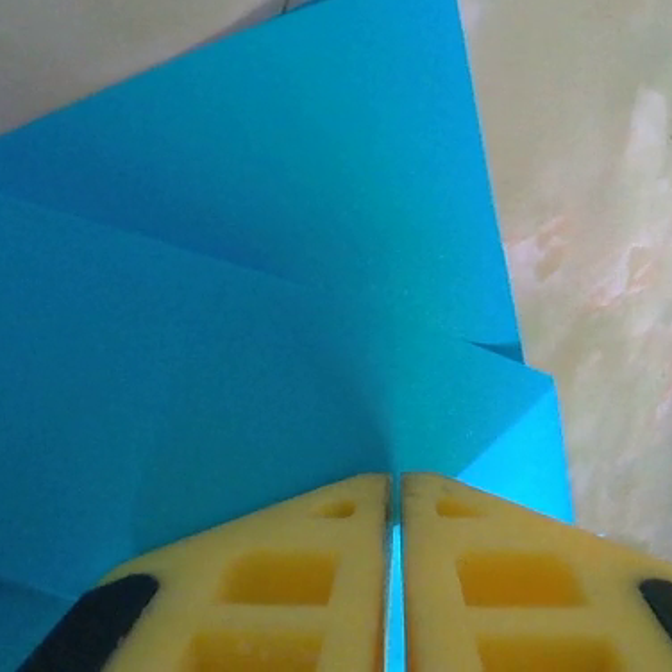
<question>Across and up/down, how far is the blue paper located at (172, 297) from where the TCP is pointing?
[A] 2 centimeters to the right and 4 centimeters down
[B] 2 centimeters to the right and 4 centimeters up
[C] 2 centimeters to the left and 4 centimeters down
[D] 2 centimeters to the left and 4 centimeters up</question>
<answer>[D] 2 centimeters to the left and 4 centimeters up</answer>
